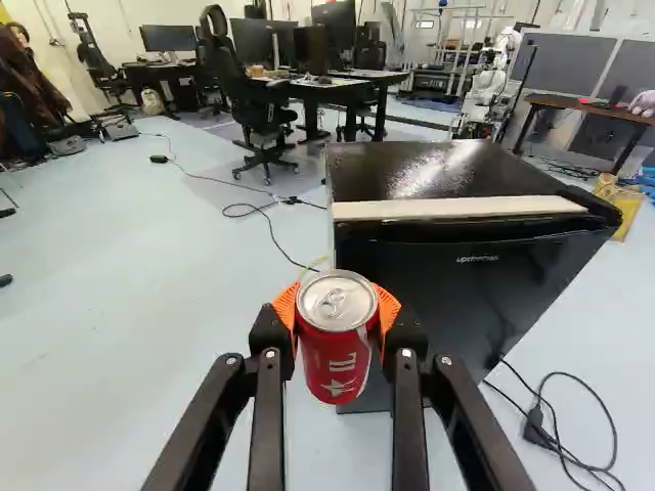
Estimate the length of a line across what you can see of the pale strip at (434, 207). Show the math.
Real size ≈ 42.3 cm
Edge pixels: (332, 211), (576, 203)
Size in pixels = √((576 − 332)² + (211 − 203)²) = 244 px
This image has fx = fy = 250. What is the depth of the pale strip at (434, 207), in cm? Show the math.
Depth = focal length × real size ÷ size in pixels = 250 × 42.3 ÷ 244 = 43.3 cm
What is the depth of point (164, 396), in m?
0.90
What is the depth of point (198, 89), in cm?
442.1
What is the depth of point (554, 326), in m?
1.15
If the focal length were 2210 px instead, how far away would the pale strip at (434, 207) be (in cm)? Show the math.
Depth = focal length × real size ÷ size in pixels = 2210 × 42.3 ÷ 244 = 383.1 cm
